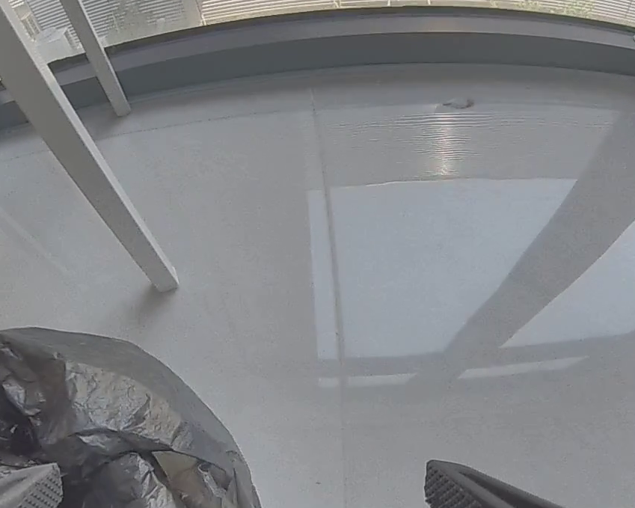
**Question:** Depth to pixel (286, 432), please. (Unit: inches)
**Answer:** 13.6 inches from the camera.

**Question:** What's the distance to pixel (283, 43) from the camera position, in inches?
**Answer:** Approximately 22.4 inches.

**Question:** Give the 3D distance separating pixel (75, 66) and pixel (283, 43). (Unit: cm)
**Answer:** Around 38.2 centimeters, point to point.

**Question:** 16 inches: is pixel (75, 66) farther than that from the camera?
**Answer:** Yes

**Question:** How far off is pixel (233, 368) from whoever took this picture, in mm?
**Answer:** Close to 376 millimeters.

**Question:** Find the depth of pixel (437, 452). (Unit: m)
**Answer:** Around 0.333 meters.

